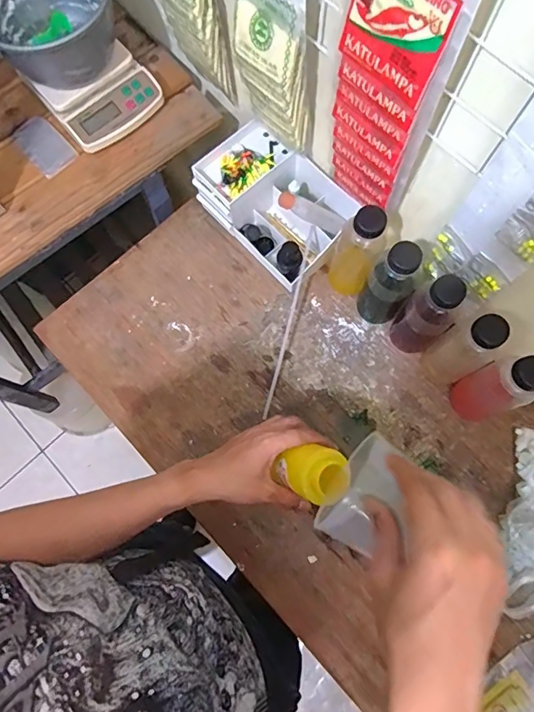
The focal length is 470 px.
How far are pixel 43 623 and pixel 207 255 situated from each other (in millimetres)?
609

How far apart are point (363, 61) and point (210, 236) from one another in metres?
0.41

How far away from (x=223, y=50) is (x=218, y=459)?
0.57m

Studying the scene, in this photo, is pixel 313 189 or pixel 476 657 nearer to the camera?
pixel 476 657

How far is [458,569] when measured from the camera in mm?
284

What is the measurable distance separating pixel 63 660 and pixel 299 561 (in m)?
0.44

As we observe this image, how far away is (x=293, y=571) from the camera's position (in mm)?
669

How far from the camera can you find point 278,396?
0.73 m

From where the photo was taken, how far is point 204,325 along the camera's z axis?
0.76 metres

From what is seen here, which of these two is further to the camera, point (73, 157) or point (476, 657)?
point (73, 157)

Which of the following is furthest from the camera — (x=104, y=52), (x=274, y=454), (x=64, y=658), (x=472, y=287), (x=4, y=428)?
(x=4, y=428)

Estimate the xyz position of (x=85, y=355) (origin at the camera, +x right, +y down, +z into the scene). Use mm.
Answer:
(-291, -1, 752)

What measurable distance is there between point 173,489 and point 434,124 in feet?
1.53

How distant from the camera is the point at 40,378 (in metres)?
1.12

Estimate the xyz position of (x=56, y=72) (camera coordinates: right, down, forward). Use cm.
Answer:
(-30.9, -41.5, 68.7)

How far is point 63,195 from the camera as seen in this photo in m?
0.73

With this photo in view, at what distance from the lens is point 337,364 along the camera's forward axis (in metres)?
0.74

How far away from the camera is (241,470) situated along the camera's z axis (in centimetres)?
50.7

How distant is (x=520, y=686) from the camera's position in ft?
2.04

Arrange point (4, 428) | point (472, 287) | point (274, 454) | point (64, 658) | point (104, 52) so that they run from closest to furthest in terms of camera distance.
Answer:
1. point (64, 658)
2. point (274, 454)
3. point (472, 287)
4. point (104, 52)
5. point (4, 428)

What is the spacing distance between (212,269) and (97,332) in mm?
214

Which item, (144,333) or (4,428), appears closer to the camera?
(144,333)

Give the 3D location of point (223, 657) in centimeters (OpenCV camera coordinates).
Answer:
(-3.8, 26.4, 41.0)
